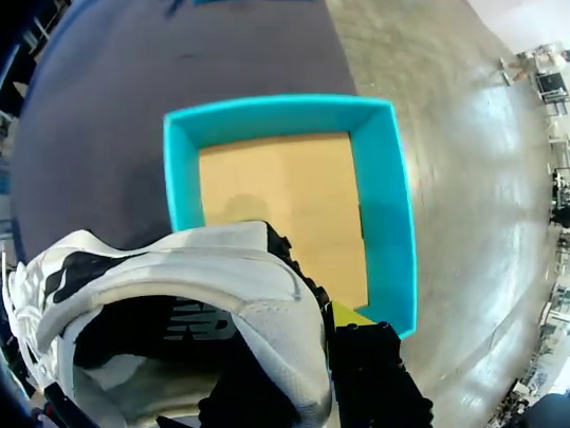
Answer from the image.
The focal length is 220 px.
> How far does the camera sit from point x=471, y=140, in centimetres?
About 150.3 centimetres.
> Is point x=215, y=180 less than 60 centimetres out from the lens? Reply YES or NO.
YES.
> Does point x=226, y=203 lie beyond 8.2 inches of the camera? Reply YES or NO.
YES.
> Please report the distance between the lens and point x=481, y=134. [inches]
61.1 inches or so.
